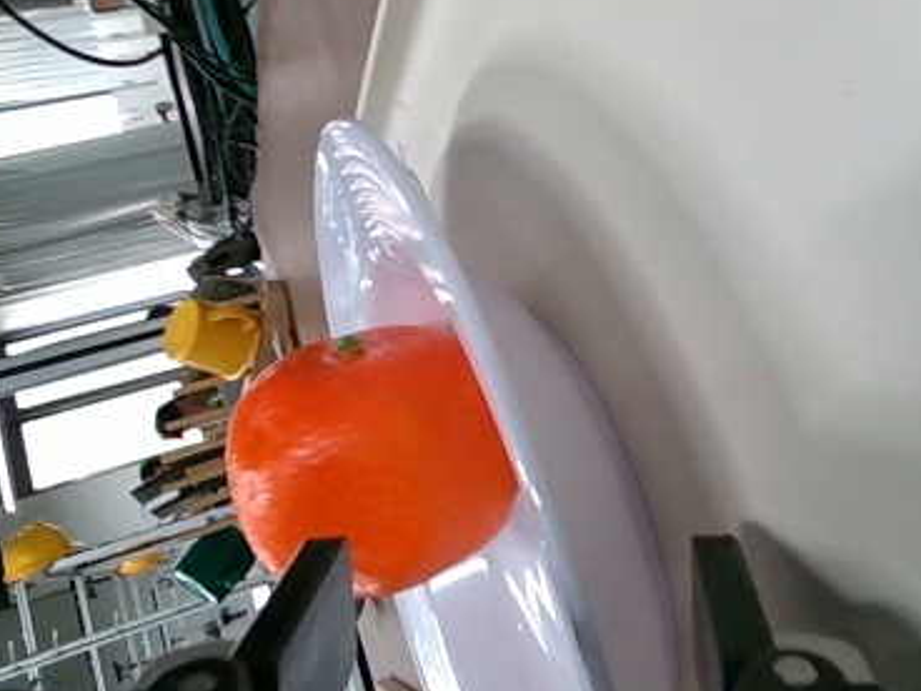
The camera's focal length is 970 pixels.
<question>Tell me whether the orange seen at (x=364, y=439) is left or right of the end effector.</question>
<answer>Left</answer>
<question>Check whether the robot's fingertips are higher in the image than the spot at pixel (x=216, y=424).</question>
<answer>No</answer>
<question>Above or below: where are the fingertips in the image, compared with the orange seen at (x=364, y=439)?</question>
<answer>Below</answer>
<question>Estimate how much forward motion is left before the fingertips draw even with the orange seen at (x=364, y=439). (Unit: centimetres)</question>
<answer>5.5 centimetres</answer>
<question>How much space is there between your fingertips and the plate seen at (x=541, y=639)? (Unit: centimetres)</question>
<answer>10.4 centimetres</answer>
